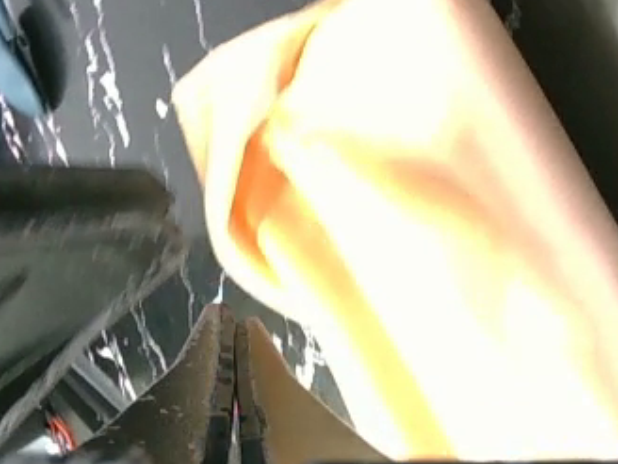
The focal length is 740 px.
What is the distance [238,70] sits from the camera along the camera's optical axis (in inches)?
5.32

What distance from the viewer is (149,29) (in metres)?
0.212

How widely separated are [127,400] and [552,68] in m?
0.328

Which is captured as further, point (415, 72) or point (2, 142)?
point (2, 142)

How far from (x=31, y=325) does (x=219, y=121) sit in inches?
2.54

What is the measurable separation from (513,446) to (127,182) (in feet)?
0.325

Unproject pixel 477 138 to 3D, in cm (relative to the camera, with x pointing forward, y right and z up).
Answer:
(11.7, 2.6, 1.4)

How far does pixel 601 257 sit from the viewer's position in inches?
4.57

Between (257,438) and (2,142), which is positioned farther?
(2,142)

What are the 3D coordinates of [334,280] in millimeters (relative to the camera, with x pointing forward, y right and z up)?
(150, 5, -10)

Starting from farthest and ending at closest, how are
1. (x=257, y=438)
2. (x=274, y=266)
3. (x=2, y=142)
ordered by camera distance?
(x=2, y=142), (x=274, y=266), (x=257, y=438)

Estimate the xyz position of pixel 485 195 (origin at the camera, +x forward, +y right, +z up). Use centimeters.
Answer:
(12.1, 2.8, 0.6)

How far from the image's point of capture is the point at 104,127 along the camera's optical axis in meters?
0.264

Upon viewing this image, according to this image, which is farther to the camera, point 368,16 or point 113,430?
point 368,16

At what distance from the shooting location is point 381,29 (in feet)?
0.387

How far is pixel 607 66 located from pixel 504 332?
0.046 meters

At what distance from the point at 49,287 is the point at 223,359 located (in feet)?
0.202

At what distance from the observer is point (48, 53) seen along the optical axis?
273 mm

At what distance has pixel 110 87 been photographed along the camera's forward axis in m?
0.248

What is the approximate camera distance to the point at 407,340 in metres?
0.142

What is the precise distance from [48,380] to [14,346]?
0.037 feet

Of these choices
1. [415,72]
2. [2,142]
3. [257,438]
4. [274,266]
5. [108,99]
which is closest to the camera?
[257,438]

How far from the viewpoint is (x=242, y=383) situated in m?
0.104
